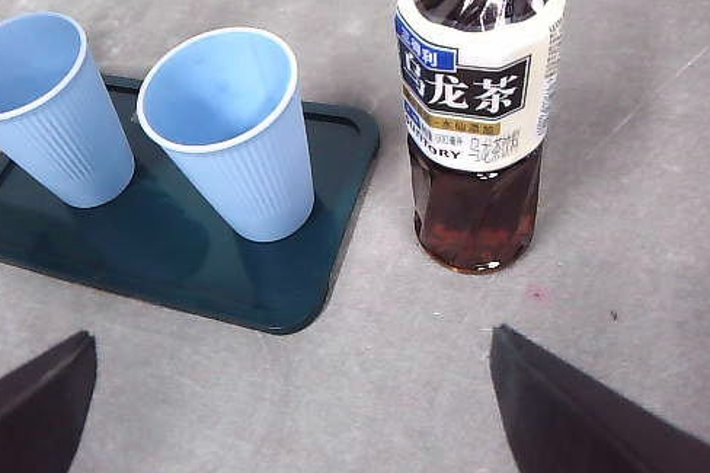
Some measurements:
<question>Checking alignment with the blue cup at (26, 85): does the arm go left or right? Answer in a sentence.</question>
<answer>Aligning the TCP with the blue cup at (26, 85) requires a shift to the left.</answer>
<question>Checking alignment with the black tray at (156, 245): does the arm go left or right? Answer in a sentence.</question>
<answer>Aligning the TCP with the black tray at (156, 245) requires a shift to the left.</answer>
<question>Checking alignment with the dark tea bottle at (482, 5): does the arm go left or right? Answer in a sentence.</question>
<answer>Aligning the TCP with the dark tea bottle at (482, 5) requires a shift to the right.</answer>
<question>Along the approach direction, how far must the gripper still advance to reach the blue cup at (26, 85) (mm)? Answer in a sentence.</question>
<answer>For the fingertips to be even with the blue cup at (26, 85), the arm must advance 305 millimetres.</answer>
<question>As the gripper's camera sees it, which way, up or down, to aim at the dark tea bottle at (482, 5)? Answer in a sentence.</question>
<answer>To line up on the dark tea bottle at (482, 5), the camera view shows the gripper should go up.</answer>
<question>How far forward must the end effector still travel before its fingertips draw even with the dark tea bottle at (482, 5) (mm)? Answer in a sentence.</question>
<answer>Ignoring sideways offset, the dark tea bottle at (482, 5) is ahead of the fingertips along the approach axis by 126 millimetres.</answer>
